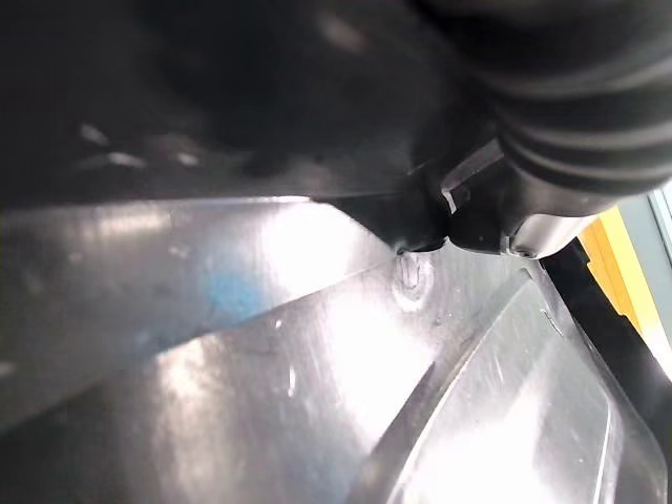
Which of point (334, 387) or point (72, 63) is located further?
point (334, 387)

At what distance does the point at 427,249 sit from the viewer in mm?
99

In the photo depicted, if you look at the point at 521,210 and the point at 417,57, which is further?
the point at 521,210

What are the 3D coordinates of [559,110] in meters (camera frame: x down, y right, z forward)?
(-0.020, 0.028, 0.042)

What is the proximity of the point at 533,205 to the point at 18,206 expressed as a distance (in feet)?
0.28

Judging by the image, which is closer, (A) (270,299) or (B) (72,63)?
(B) (72,63)

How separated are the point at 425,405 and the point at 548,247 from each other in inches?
1.98

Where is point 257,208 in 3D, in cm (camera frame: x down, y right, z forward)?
(-1.1, -1.7, 6.1)

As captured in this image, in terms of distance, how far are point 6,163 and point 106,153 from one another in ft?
0.03

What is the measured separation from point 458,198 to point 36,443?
9.7 cm

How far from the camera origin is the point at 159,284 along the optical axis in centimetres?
4.7

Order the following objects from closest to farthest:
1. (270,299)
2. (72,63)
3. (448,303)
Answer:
(72,63)
(270,299)
(448,303)

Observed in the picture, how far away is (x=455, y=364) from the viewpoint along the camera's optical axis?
9.8 centimetres

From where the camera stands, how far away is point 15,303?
1.43 inches

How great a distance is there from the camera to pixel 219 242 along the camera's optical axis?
0.06 meters

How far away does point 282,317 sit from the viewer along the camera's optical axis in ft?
0.20

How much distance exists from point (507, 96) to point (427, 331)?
6.7 centimetres

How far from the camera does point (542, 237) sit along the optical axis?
0.07 metres

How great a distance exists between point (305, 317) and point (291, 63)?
0.04 metres

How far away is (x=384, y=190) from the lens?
0.08 meters

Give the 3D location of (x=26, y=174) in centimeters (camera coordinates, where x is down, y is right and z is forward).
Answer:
(-1.1, -3.8, 3.8)

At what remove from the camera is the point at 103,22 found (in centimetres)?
3.6

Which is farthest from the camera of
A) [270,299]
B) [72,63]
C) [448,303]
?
[448,303]
